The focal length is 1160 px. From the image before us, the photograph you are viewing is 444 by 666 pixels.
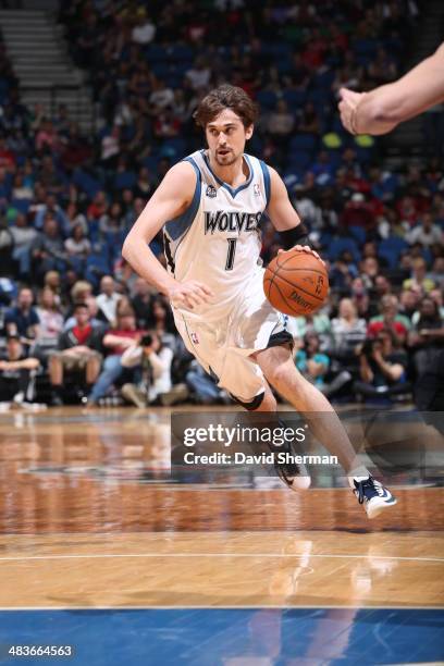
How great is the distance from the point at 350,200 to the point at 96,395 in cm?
626

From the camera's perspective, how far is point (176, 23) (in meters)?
23.4

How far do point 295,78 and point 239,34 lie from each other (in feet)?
6.83

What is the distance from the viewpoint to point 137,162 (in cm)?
2084

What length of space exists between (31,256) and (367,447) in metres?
10.6

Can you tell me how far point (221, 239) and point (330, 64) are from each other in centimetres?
1677

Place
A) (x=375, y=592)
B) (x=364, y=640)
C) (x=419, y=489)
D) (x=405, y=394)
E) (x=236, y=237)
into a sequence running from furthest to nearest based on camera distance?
(x=405, y=394) > (x=419, y=489) > (x=236, y=237) > (x=375, y=592) > (x=364, y=640)

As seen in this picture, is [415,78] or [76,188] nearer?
[415,78]

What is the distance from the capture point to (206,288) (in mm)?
5301

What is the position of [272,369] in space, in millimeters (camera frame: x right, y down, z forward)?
(267, 192, 6102)

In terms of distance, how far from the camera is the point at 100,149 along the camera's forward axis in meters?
21.5

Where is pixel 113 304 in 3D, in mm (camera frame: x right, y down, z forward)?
(-1563, -416, 16688)

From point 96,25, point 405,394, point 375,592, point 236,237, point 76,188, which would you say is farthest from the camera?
point 96,25

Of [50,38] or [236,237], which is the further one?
[50,38]

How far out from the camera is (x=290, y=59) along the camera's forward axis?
74.5ft

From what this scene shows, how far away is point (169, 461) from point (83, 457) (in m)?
0.83

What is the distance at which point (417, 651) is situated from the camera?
3.54 meters

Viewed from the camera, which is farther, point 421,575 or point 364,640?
point 421,575

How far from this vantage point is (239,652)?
3.59 meters

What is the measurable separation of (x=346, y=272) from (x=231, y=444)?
26.0 ft

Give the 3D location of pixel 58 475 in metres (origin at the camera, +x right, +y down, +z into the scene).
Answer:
(-1.19, 1.03, 8.37)

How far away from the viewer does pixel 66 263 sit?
18.1 meters

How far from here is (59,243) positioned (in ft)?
60.9
